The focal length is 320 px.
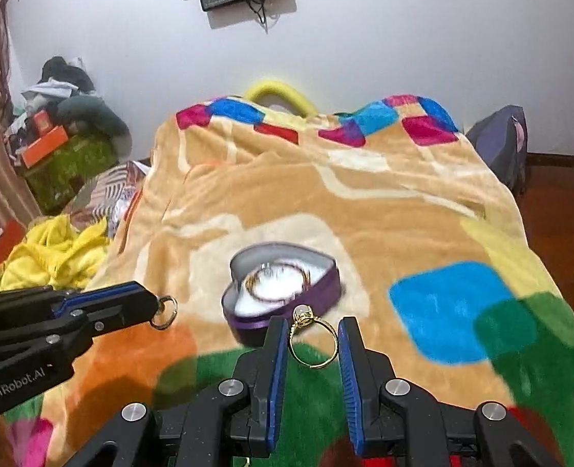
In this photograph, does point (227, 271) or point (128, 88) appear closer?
point (227, 271)

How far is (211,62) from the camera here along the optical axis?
1.384 meters

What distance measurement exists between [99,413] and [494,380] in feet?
0.948

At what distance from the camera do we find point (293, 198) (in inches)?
15.11

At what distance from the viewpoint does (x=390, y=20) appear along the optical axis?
3.673 ft

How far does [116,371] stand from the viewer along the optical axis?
0.698 ft

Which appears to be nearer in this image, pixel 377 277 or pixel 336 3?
pixel 377 277

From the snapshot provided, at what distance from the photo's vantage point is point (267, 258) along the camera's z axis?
30.0 centimetres

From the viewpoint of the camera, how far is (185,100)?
60.22 inches

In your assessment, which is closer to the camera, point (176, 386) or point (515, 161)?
point (176, 386)

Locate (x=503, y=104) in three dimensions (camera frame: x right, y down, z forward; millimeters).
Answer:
(1069, -670, 1225)

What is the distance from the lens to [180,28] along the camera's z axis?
50.25 inches

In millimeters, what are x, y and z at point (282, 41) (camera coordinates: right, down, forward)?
(-32, -888, 1276)

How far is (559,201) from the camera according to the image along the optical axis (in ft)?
3.679

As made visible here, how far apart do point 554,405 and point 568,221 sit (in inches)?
55.86

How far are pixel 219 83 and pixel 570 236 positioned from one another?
1.797m

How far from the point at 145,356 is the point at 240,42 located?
147.0 centimetres
